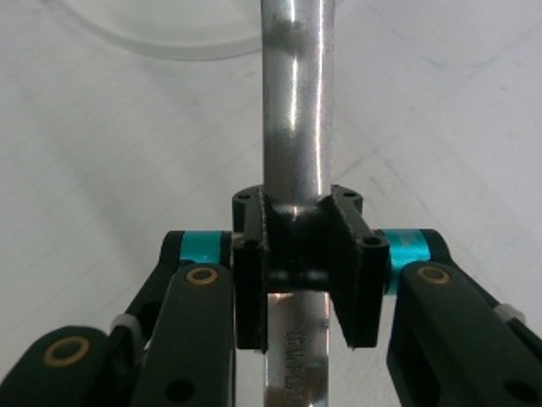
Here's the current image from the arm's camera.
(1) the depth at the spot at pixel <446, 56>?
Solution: Close to 0.195 m.
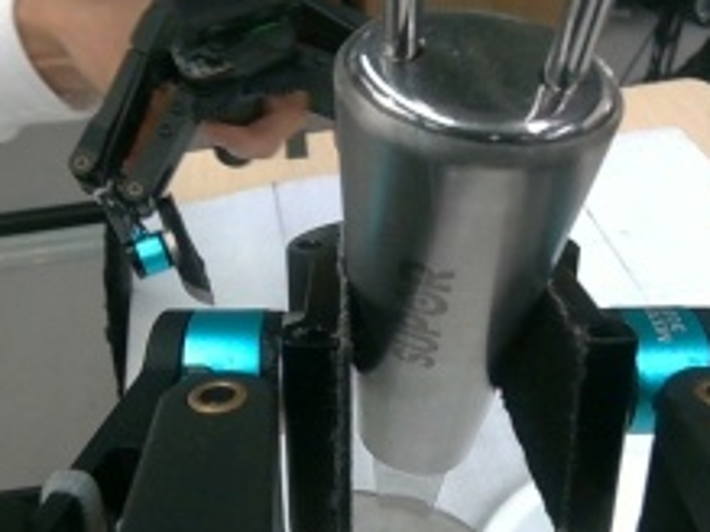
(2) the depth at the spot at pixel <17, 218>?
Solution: Close to 1.555 m.
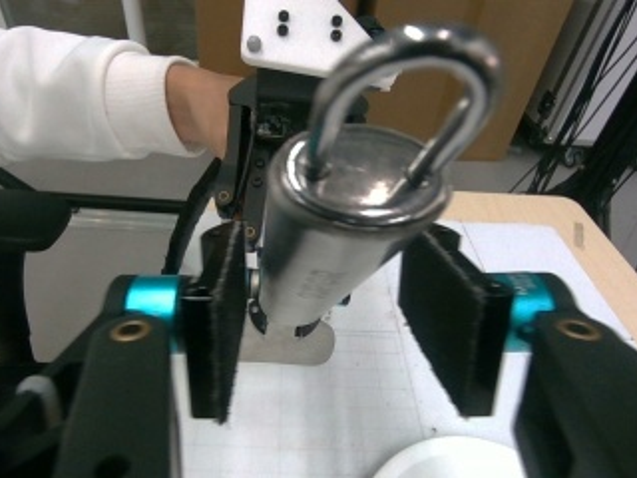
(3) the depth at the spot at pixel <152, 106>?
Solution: Close to 0.304 m.
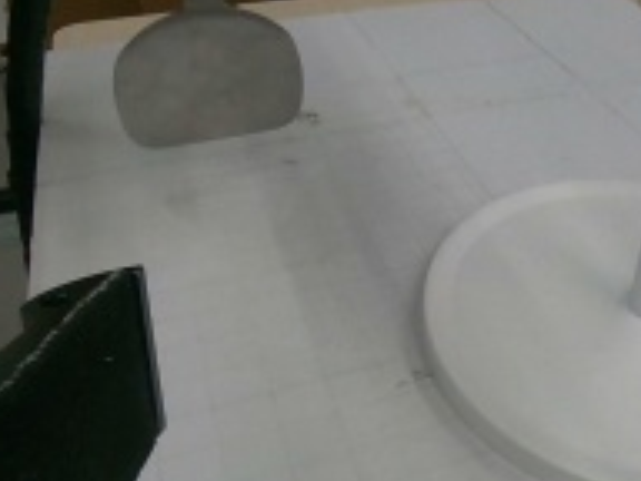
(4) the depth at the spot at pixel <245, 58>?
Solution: Close to 0.363 m.
